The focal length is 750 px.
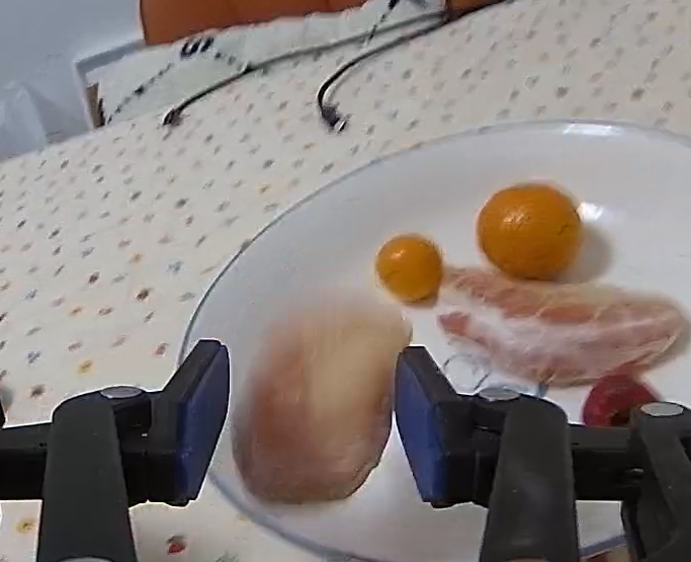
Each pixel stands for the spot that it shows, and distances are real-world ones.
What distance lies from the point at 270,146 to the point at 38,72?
1.537 metres

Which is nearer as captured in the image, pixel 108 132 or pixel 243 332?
pixel 243 332

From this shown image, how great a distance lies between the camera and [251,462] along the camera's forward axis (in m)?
0.134

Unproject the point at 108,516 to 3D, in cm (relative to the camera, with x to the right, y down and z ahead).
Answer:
(-2.3, 2.4, 6.9)

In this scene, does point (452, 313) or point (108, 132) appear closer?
point (452, 313)

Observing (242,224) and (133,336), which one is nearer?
(133,336)

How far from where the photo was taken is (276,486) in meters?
0.132

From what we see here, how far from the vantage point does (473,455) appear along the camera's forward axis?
0.328 feet

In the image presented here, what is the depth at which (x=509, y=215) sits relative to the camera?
0.266 metres

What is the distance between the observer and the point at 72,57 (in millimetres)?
1735

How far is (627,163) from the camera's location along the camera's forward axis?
0.278 meters

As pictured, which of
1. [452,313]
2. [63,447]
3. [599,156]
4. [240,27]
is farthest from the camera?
[240,27]

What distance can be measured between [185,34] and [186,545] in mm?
842

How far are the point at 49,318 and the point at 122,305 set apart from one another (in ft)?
0.149

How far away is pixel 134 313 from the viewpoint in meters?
0.351

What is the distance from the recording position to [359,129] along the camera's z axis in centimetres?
44.6

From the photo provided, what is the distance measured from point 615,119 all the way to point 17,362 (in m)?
0.324

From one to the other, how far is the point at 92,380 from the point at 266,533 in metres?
0.128

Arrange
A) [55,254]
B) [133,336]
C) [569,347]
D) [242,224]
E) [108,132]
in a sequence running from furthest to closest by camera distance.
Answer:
[108,132], [55,254], [242,224], [133,336], [569,347]

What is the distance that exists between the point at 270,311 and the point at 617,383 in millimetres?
131

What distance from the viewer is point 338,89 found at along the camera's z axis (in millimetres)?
507

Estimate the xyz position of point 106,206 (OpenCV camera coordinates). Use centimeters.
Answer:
(-15.1, -4.5, 46.1)

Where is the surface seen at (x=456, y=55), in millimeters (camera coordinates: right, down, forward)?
(78, -154, 502)
